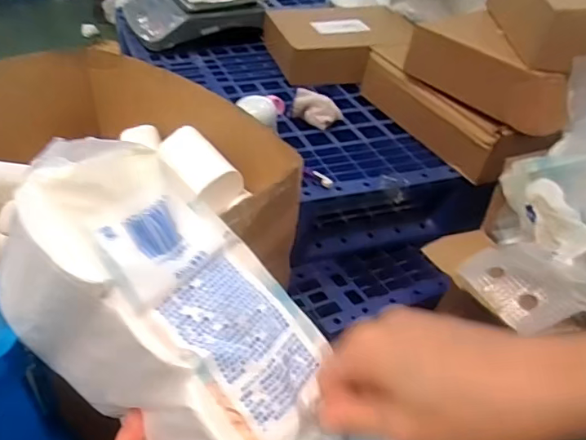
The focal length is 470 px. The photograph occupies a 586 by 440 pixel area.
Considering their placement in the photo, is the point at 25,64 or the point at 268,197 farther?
the point at 25,64

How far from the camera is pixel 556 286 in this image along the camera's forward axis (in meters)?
0.565

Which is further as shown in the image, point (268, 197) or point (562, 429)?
point (268, 197)

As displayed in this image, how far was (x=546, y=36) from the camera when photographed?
30.07 inches

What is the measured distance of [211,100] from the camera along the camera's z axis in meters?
0.647

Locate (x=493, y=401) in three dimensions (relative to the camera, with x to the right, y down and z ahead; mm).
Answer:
(76, 70, 188)

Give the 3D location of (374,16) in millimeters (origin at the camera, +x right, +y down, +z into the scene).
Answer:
(189, -503, 1319)

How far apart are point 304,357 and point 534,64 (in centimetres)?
69.3

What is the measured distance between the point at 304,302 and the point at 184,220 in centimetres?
57.1

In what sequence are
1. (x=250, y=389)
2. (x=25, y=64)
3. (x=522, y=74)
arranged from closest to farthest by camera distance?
(x=250, y=389), (x=25, y=64), (x=522, y=74)

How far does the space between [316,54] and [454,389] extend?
1010 mm

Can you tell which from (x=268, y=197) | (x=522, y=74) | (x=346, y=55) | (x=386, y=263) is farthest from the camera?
(x=346, y=55)

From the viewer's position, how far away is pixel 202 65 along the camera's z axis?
1198 millimetres

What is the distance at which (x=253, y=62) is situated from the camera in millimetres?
1233

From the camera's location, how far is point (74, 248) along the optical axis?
0.208 metres

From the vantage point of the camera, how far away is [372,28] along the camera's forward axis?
1245mm

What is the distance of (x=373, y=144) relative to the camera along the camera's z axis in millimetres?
968

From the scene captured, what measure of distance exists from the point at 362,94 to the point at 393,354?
37.57 inches

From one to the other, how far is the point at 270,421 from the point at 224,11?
4.037 feet

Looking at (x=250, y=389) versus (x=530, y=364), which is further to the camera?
(x=250, y=389)

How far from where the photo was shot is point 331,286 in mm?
844

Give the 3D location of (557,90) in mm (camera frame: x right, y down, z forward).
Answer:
(367, -178, 780)

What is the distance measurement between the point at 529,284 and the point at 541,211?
4.09 inches
